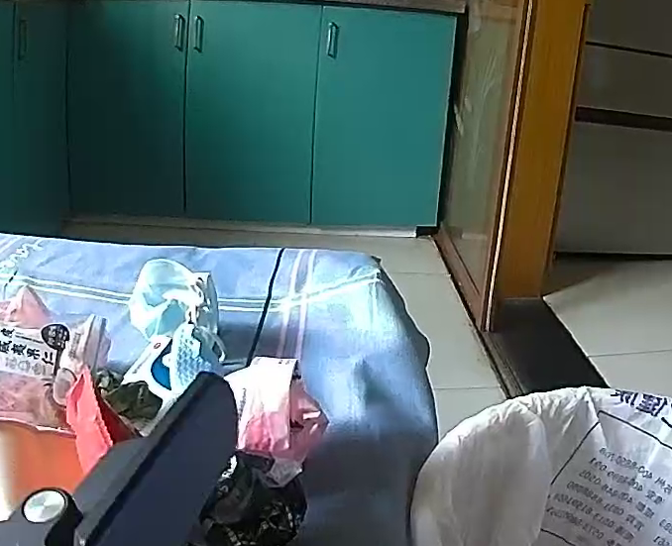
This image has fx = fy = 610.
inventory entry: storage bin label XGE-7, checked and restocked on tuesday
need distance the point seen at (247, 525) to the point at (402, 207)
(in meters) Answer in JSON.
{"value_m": 1.79}
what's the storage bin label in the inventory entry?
the storage bin label is XGE-7.
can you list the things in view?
there are green cabinets, a blue striped cloth with snack packets and other bits on it, a white bag with printing, a wood-framed glass door and a tiled floor.
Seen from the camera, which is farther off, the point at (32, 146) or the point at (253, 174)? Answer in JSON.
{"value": "point at (253, 174)"}
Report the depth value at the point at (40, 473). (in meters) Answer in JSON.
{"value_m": 0.24}
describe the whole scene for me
it's a sunlit indoor space with a blue striped cloth in front, cluttered with packets and small items. a white printed bag sits at the lower right, and part of a dark gripper pokes in at the lower left. behind it all are green cabinets, a pale tiled floor and a wood-framed glass door.
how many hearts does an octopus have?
three hearts
